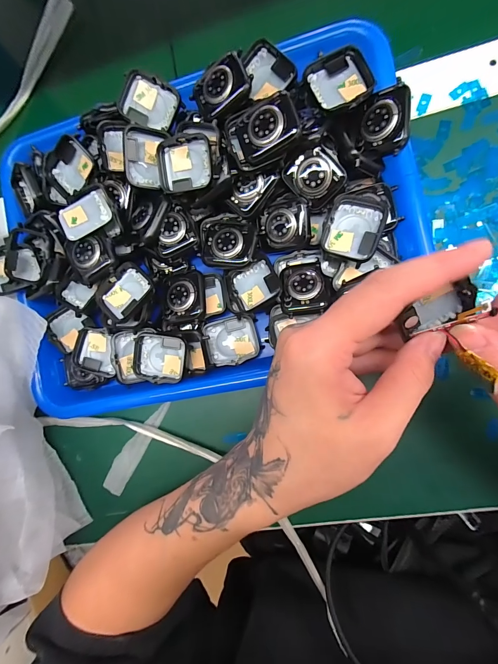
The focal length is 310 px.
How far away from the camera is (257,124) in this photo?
213 mm

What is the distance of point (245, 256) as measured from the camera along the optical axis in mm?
239

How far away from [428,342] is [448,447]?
0.465 feet

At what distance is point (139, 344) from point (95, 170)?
143 mm

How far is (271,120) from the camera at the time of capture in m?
0.208

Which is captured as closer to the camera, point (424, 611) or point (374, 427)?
point (374, 427)

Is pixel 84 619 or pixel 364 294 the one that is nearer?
pixel 364 294

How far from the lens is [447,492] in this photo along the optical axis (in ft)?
0.784

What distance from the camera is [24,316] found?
0.917 ft

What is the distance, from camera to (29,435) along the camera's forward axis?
0.267 metres

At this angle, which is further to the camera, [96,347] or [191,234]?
[96,347]

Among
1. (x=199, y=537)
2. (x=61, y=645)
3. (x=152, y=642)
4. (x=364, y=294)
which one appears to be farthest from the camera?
(x=152, y=642)

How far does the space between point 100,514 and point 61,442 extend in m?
0.075

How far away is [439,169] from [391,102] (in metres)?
0.067

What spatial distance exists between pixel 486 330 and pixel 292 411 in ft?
0.325

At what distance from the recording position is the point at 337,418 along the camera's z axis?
0.444 feet

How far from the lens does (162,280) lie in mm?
261

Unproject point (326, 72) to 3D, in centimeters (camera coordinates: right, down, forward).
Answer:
(5.5, -18.4, 22.1)

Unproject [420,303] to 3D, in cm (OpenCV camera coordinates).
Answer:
(8.8, -1.5, 16.0)

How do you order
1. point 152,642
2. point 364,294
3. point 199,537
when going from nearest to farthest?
point 364,294
point 199,537
point 152,642

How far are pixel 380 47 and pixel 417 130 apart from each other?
2.50 inches

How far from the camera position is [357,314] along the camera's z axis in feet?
0.417

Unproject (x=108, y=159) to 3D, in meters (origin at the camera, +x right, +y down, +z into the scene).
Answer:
(-0.112, -0.138, 0.250)
